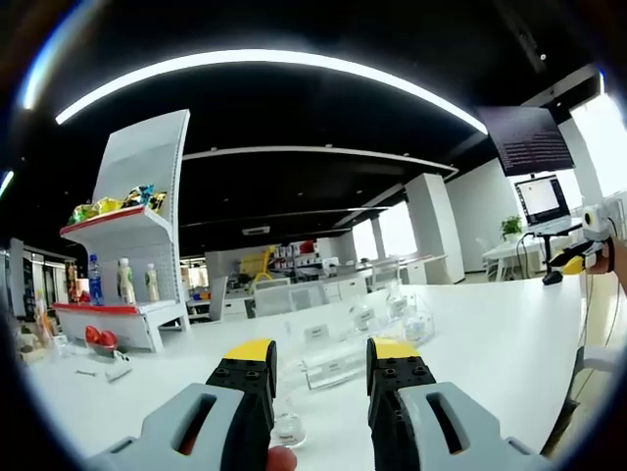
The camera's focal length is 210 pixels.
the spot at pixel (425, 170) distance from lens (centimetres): 418.0
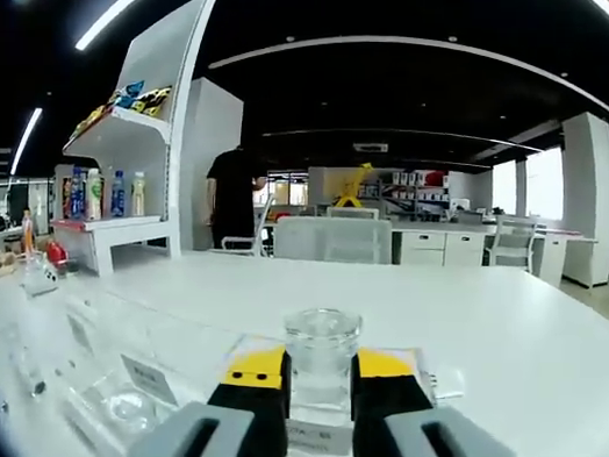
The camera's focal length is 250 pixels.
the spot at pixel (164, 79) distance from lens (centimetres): 82.5
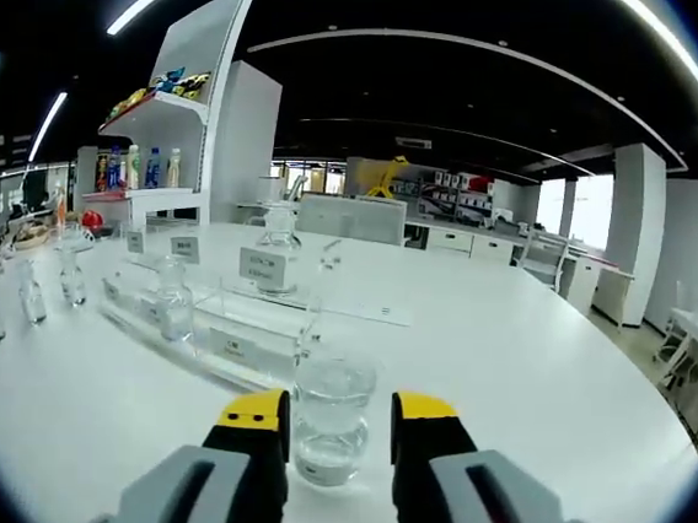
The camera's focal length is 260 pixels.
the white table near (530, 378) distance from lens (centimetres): 23.2
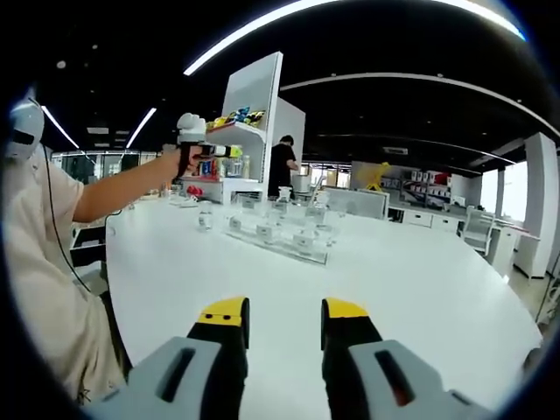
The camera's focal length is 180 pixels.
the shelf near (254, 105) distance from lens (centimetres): 134.0
